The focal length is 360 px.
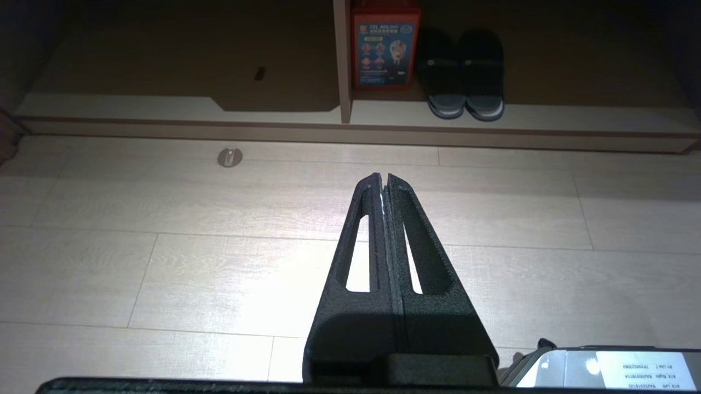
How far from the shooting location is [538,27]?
92.2cm

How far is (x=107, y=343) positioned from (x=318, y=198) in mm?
498

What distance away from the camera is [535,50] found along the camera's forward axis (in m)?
0.885

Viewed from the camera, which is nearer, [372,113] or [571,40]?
[372,113]

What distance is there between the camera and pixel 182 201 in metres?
0.807

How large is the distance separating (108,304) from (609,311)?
3.228ft

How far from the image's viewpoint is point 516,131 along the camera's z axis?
792 mm

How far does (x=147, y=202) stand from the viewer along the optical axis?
80.8 cm

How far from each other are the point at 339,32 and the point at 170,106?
481 mm

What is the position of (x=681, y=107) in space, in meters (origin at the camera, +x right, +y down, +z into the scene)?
(0.745, -0.212, 0.794)

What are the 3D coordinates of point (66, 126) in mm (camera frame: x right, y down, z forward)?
(-696, -183, 860)

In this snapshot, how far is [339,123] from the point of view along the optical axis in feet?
2.639

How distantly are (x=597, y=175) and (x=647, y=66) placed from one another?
310mm

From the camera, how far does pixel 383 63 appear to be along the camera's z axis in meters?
0.781

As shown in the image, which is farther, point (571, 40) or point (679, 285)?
point (571, 40)

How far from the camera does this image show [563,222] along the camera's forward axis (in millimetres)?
758

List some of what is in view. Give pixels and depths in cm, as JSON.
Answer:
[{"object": "slippers", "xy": [465, 81], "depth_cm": 81.2}, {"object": "shoe shelf", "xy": [548, 117], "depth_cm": 79.4}]

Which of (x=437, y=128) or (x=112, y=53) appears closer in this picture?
(x=437, y=128)
